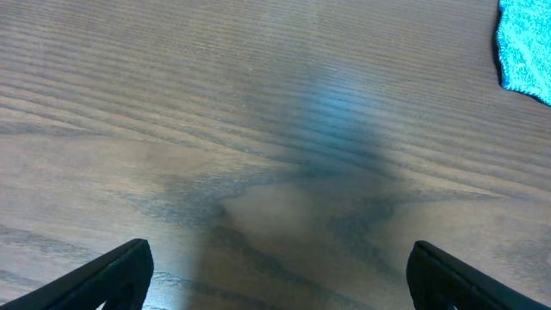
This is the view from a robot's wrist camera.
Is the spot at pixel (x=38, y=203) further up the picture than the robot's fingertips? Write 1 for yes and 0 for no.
1.
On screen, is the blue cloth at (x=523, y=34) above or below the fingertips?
The blue cloth at (x=523, y=34) appears above the fingertips in the 2D image.
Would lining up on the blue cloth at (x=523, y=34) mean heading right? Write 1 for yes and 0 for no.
1
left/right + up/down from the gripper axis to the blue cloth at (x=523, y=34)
Shift 20.2 centimetres to the right and 6.2 centimetres up.
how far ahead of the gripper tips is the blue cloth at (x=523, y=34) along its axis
17.8 centimetres more.
